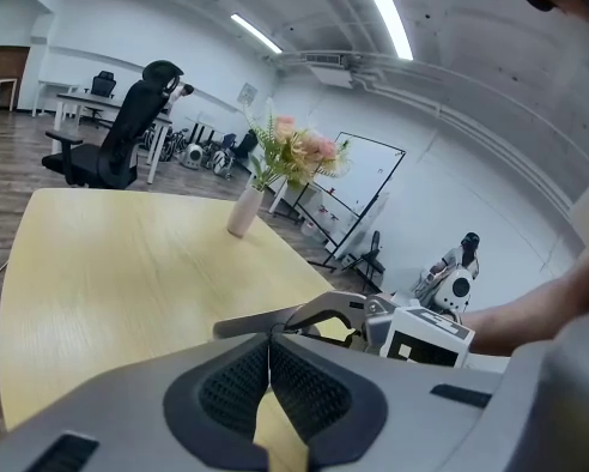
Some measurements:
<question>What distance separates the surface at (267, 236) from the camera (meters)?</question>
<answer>0.544 m</answer>
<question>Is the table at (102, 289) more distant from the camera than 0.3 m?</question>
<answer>nope</answer>
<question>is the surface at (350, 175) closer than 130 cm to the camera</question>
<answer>nope</answer>
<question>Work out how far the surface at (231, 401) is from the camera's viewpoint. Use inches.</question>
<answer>2.3 in</answer>
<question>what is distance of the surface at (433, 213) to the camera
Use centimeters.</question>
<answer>269.5 cm</answer>
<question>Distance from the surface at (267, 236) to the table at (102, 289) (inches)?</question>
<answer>17.0 in</answer>
